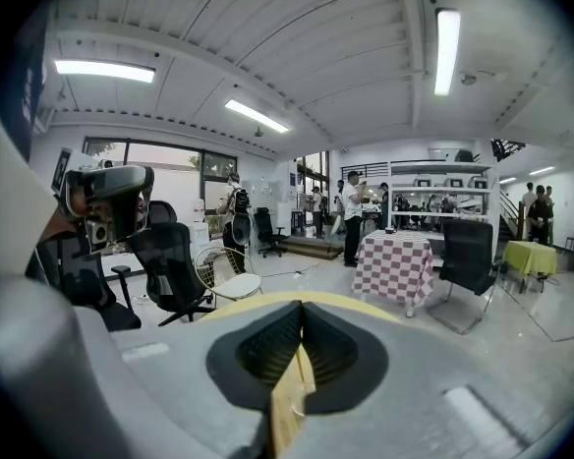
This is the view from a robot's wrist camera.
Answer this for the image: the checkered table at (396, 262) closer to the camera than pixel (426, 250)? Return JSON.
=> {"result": false}
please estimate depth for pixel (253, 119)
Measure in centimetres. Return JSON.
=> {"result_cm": 271.9}
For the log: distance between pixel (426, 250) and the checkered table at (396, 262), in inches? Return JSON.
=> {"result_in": 11.4}
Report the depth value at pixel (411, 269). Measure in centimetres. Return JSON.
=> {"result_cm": 105.6}
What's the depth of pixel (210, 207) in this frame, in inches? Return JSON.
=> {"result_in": 149.1}
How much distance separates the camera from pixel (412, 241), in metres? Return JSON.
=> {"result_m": 1.061}
